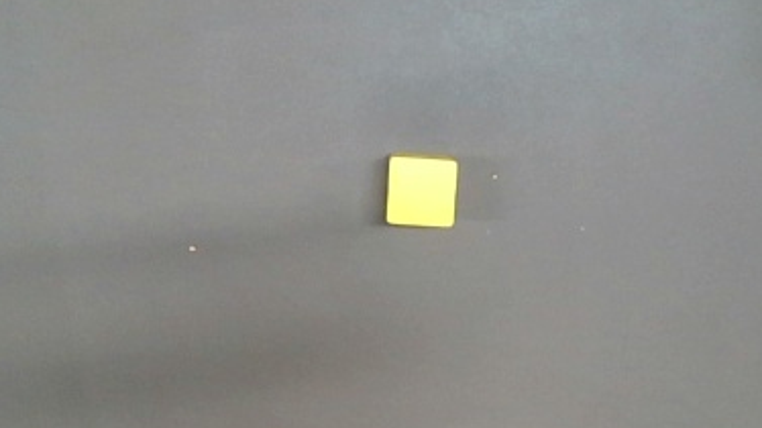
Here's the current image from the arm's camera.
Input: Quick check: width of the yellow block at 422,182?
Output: ~0.049 meters
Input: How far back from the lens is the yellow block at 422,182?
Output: ~0.578 meters
